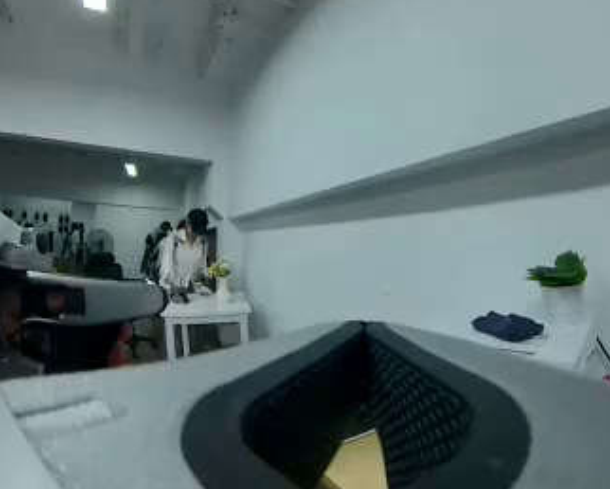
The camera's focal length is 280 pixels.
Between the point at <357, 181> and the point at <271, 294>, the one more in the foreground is the point at <357, 181>.
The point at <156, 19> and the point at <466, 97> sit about 3.07 meters from each other.
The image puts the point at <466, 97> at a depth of 0.66 meters.
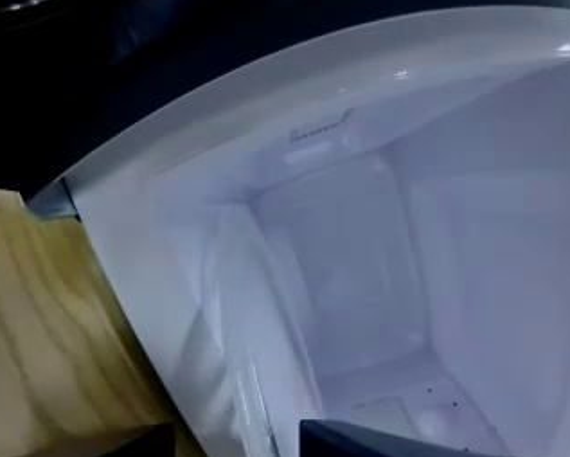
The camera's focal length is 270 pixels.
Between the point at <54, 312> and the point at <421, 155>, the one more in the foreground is the point at <54, 312>.
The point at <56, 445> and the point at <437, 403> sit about 0.31 meters from each other.
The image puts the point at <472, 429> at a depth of 0.19 meters.
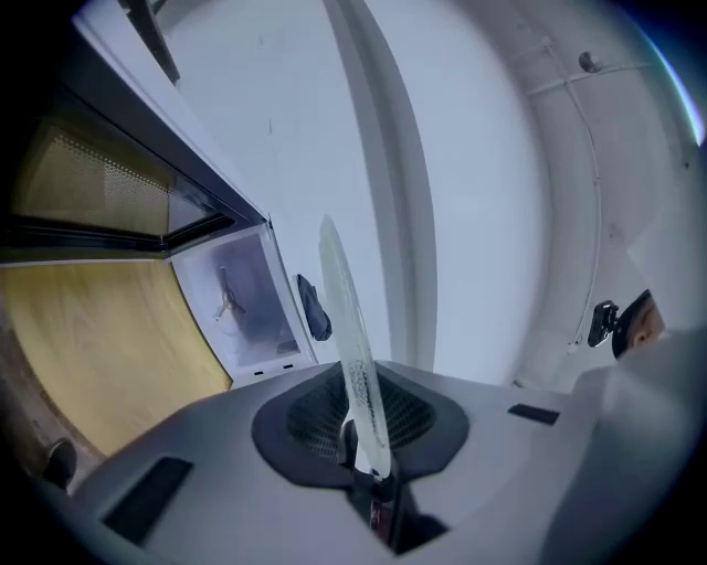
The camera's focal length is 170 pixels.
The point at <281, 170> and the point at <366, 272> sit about 0.51 meters from each other.
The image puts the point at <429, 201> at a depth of 0.56 meters.
